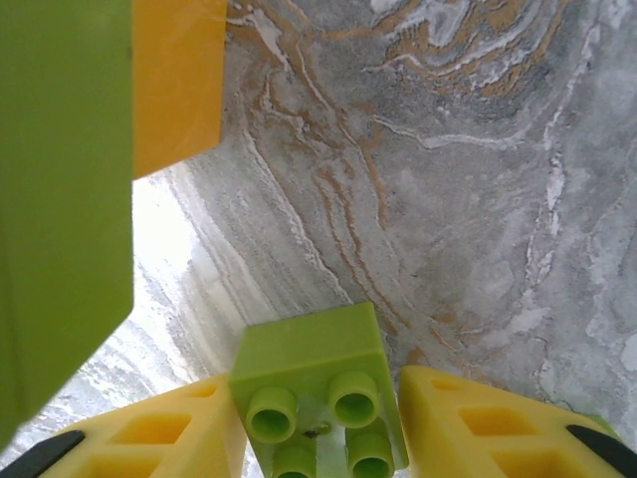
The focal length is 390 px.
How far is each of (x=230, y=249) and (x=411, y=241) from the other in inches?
1.58

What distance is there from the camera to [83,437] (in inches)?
2.39

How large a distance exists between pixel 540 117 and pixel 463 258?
0.03m

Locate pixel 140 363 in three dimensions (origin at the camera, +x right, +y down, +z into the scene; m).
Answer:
(-0.045, 0.031, 0.097)

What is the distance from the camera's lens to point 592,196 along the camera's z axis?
0.08m

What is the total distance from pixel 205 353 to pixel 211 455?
0.03m

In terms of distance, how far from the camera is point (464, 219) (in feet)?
0.28

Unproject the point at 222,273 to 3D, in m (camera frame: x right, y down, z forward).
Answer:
(-0.022, 0.008, 0.088)

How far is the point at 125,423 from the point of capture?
0.213 feet

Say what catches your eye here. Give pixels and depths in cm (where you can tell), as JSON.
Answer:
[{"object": "lime-green lego brick", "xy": [309, 349], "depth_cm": 7.8}, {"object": "unfinished carrot", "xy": [61, 198]}]

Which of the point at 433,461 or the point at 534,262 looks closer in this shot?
the point at 433,461

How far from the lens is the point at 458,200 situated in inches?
3.26

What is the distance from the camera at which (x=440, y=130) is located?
0.08 meters

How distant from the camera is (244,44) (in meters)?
0.07

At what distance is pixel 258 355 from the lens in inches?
3.14

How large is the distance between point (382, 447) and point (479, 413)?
0.79 inches

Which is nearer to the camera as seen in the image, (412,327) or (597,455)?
(597,455)
